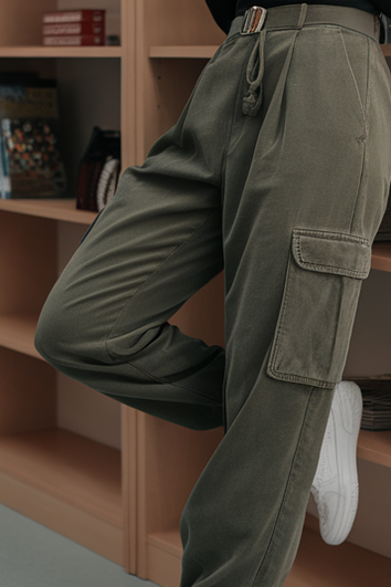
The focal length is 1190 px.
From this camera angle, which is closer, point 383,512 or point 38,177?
point 383,512

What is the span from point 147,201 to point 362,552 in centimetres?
99

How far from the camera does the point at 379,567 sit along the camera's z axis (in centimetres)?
241

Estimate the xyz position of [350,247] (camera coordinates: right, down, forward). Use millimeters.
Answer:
(223, -67, 1726)

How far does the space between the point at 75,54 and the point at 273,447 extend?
1200 mm

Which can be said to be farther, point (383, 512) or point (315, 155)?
point (383, 512)

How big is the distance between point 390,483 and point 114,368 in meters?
0.80

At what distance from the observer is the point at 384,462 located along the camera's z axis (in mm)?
1986

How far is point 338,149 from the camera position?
1.71m

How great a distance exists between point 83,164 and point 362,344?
0.76m

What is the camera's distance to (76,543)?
275 cm

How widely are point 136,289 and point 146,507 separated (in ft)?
2.56

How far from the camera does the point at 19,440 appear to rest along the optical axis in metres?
3.21

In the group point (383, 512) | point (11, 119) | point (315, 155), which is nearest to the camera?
point (315, 155)

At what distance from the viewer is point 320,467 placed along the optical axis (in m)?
1.94

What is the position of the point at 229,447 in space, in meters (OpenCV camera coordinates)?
(0.05, 0.22, 1.80)

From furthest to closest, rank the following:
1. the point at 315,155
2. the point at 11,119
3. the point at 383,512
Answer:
the point at 11,119 > the point at 383,512 > the point at 315,155

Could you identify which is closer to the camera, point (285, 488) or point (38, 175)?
point (285, 488)

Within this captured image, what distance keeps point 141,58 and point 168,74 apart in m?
0.07

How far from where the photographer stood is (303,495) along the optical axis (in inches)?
70.6

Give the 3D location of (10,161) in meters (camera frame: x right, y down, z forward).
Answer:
(-0.46, -0.33, 2.94)

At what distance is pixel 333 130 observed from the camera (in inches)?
67.2

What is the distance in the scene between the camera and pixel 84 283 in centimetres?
187
